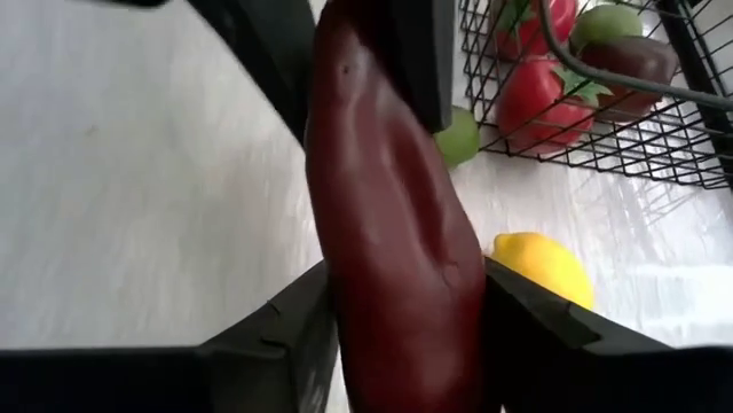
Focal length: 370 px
[request] For the shortest reach from an image edge to the lemon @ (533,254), should the arm enter from the right or left edge? Format: JSON
[reply] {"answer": "right"}
[request] A card covers exactly one half of the image, right or left. Which half must it be if the tomato @ (515,38) is hidden? Format: JSON
[reply] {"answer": "right"}
[request] Pulling the lemon to centre it in the picture: is the trailing edge its left or right side? Format: JSON
[reply] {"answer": "right"}
[request] If the right side of the image is trimmed away right up to the gripper, is the lime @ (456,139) removed? Format: JSON
[reply] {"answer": "yes"}
[request] Looking through the wrist camera, on which side of the gripper would you not find the lime: right or left? Format: JSON
[reply] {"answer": "left"}
